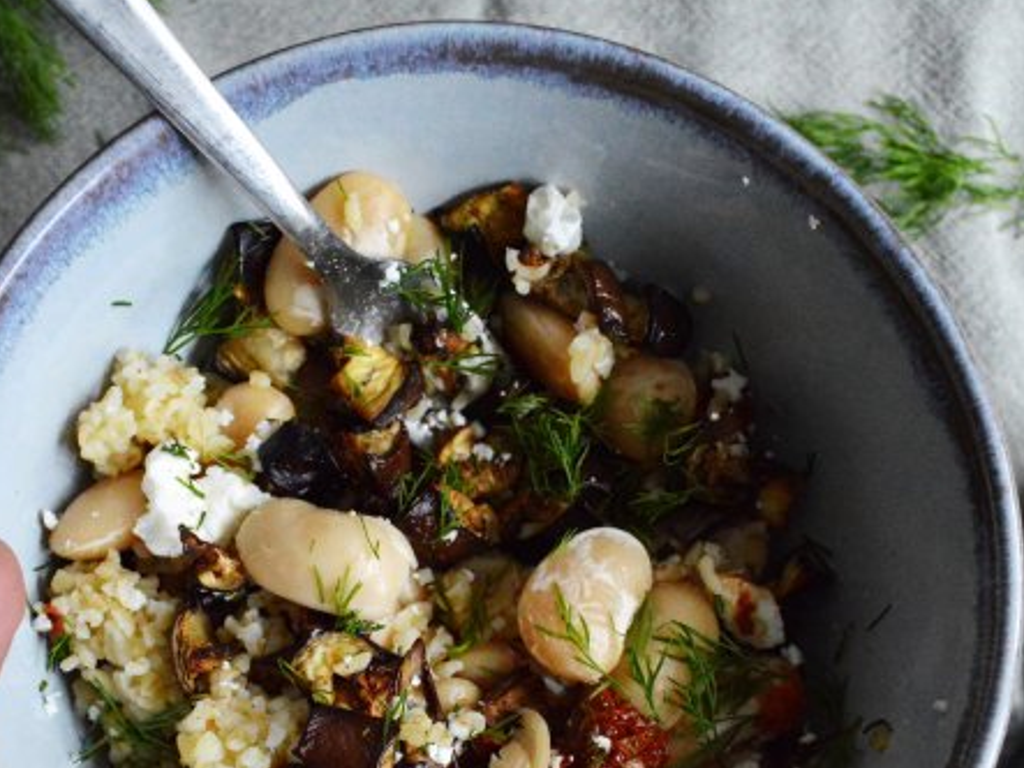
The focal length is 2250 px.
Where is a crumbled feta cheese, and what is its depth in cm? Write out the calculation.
Pixel: (190, 500)
Endpoints: (149, 503), (266, 496)
Span in pixels = √((266 − 149)² + (503 − 496)²) = 117 px
True span ≈ 1.8 cm
Depth = focal length × true span / span in pixels = 2250 × 1.8 / 117 = 34.6 cm
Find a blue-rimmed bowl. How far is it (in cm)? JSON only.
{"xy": [810, 385], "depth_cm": 36.8}
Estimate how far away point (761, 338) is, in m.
0.373
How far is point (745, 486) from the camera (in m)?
0.369
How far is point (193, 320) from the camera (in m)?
0.369
